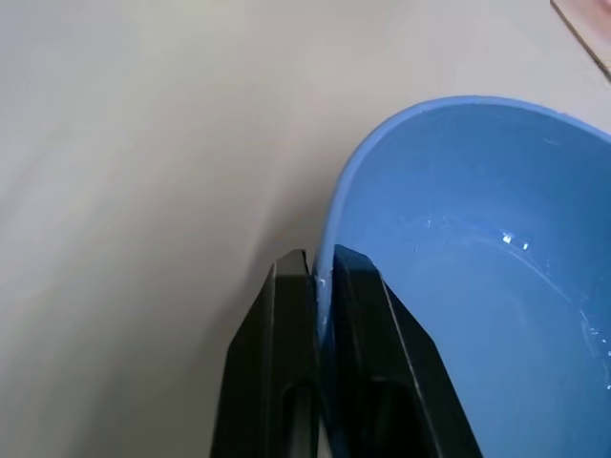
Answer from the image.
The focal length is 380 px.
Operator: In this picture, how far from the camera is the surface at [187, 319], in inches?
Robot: It's 4.7 inches away.
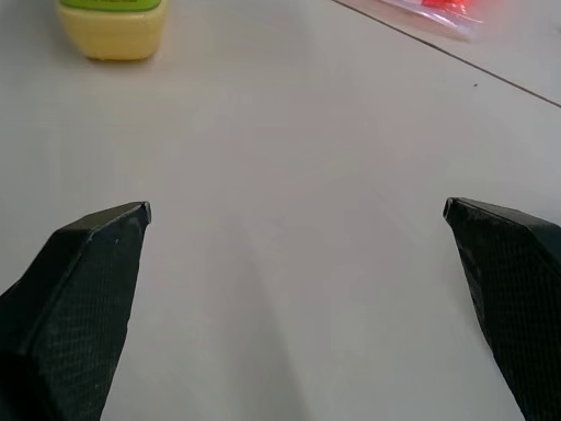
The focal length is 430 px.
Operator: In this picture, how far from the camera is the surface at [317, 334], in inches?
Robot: It's 6.9 inches away.
